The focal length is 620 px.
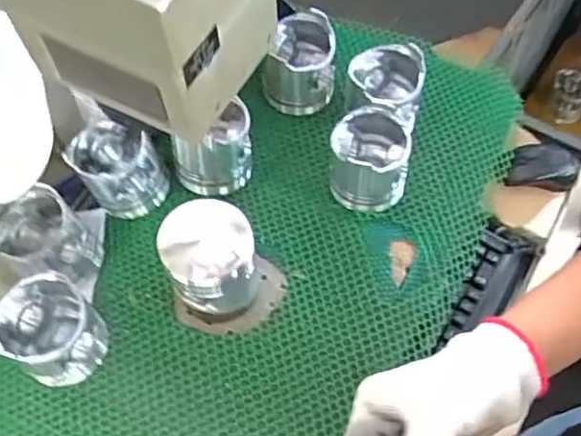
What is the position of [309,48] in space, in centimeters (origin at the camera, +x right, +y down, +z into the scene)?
(2.6, -21.2, 83.2)

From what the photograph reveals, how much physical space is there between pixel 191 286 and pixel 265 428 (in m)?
0.161

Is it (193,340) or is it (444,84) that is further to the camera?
(444,84)

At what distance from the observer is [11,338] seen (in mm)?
609

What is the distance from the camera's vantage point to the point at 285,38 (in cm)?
81.2

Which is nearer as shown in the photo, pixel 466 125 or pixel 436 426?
pixel 436 426

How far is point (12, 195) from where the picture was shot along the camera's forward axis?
655 mm

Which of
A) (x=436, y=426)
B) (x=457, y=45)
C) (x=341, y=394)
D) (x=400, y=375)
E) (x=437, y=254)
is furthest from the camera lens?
(x=457, y=45)

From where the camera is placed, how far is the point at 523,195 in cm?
80.2

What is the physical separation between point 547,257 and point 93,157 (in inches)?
22.27

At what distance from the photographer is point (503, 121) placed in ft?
2.686

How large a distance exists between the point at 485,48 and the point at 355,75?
1.378 m

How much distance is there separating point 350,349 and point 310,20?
16.22 inches

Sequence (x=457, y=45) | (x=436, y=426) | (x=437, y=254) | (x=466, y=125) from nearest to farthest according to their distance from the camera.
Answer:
(x=436, y=426)
(x=437, y=254)
(x=466, y=125)
(x=457, y=45)

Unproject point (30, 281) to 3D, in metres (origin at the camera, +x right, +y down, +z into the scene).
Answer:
(-0.255, 0.065, 0.614)

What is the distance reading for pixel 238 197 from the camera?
2.458 feet

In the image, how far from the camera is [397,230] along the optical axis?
72.3cm

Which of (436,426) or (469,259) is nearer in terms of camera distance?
(436,426)

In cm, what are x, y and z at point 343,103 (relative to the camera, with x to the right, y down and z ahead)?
(7.2, -14.9, 85.7)

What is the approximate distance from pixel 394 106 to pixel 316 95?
0.123m

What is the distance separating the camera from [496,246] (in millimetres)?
781

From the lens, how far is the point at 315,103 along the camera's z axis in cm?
82.5

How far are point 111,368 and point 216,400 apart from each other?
11.7 cm
